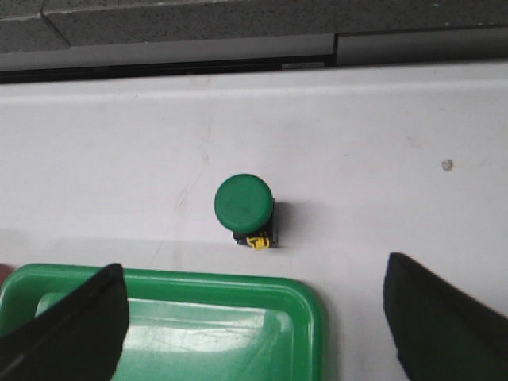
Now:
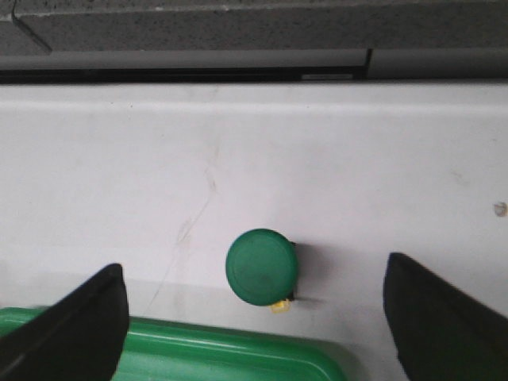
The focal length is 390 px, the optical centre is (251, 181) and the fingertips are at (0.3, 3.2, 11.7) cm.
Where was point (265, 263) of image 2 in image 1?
[245, 198]
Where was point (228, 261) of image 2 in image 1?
[216, 199]
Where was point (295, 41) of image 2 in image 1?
[271, 28]
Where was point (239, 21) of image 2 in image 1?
[225, 11]
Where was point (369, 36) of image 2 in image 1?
[330, 22]
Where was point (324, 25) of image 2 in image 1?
[293, 12]
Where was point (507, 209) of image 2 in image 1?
[452, 165]
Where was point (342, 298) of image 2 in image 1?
[316, 244]
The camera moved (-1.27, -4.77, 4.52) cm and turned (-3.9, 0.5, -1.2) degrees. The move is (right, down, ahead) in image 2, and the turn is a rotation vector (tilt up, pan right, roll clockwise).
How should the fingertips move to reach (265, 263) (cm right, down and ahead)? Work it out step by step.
Match in image 1: (245, 198)
Lens distortion: small
With the camera's turn undone = (245, 198) rotated by (3.9, -0.5, 1.2) degrees = (242, 171)
Shift in y = 171 - 263 = -92 px
Pixels from centre = 171 - 181 = -10 px
Depth = (focal length * move down - pixels from centre * move ahead) / shift = (390 * (-4.77) - (-10) * 4.52) / (-92) = (-1860.3 - (-45.2)) / (-92) = -1815.1 / (-92) = 19.7 cm
Right of the camera = (x - centre x) * depth / focal length = (265 - 251) * 19.7 / 390 = 0.7 cm
Down from the camera = (y - centre y) * depth / focal length = (263 - 181) * 19.7 / 390 = 4.1 cm
From the fingertips = (right, down, depth) - fingertips = (0.7, 4.1, 19.7) - (0.3, 3.2, 11.7) = (0.4, 0.9, 8.0) cm
Between the fingers? no
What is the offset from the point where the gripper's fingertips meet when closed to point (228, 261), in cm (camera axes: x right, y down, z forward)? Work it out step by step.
Match in image 1: (216, 199)
Lens distortion: small
With the camera's turn undone = (216, 199) rotated by (3.9, -0.5, 1.2) degrees = (213, 172)
Shift in y = 172 - 261 = -89 px
Pixels from centre = 172 - 181 = -9 px
Depth = (focal length * move down - pixels from centre * move ahead) / shift = (390 * (-4.77) - (-9) * 4.52) / (-89) = (-1860.3 - (-40.68)) / (-89) = -1819.62 / (-89) = 20.4 cm
Right of the camera = (x - centre x) * depth / focal length = (228 - 251) * 20.4 / 390 = -1.2 cm
Down from the camera = (y - centre y) * depth / focal length = (261 - 181) * 20.4 / 390 = 4.2 cm
From the fingertips = (right, down, depth) - fingertips = (-1.2, 4.2, 20.4) - (0.3, 3.2, 11.7) = (-1.5, 1.0, 8.7) cm
Between the fingers? no
